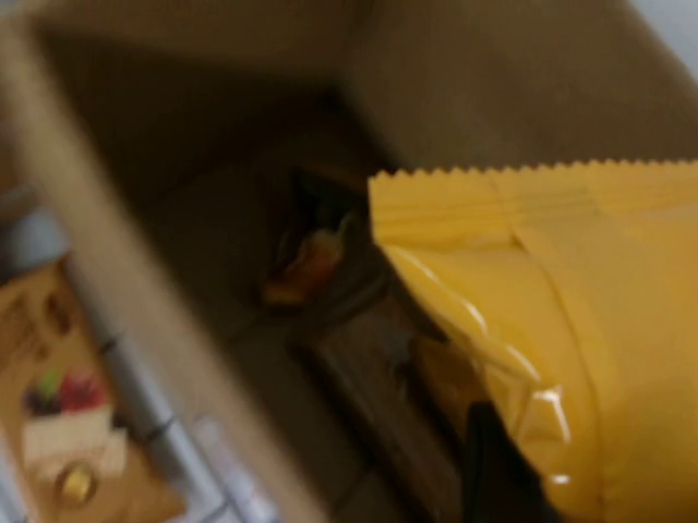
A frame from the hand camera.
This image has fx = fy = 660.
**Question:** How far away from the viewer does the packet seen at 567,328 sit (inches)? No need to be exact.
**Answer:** About 4 inches.

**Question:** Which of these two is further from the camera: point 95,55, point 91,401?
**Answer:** Point 91,401.

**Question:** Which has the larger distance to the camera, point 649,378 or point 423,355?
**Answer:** Point 423,355.

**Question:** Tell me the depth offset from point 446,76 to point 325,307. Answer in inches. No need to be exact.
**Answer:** About 2 inches.

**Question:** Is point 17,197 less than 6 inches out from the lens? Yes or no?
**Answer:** No.

